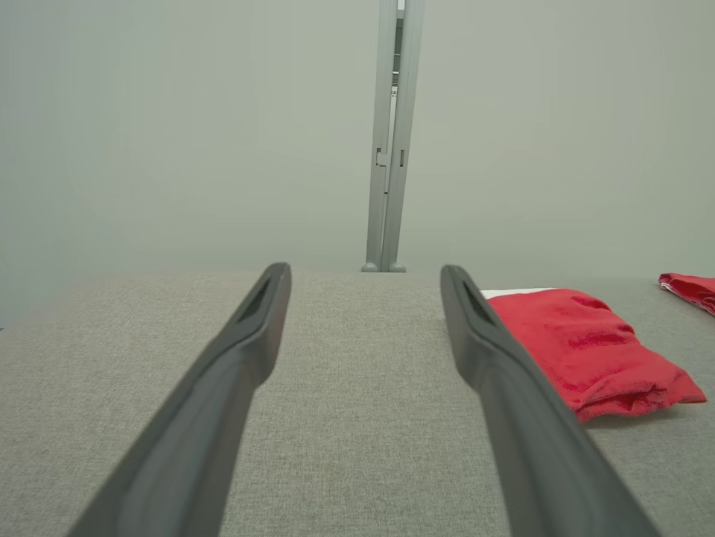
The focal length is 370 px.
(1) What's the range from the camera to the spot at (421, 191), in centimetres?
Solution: around 79.9cm
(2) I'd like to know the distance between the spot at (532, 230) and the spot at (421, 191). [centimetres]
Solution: around 29.4cm
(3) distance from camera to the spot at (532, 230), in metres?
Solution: around 0.862m
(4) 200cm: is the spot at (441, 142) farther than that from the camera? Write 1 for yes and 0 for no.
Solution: 0
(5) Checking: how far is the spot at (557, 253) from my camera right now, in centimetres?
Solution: around 89.6cm
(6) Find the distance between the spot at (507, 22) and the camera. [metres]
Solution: around 0.666m
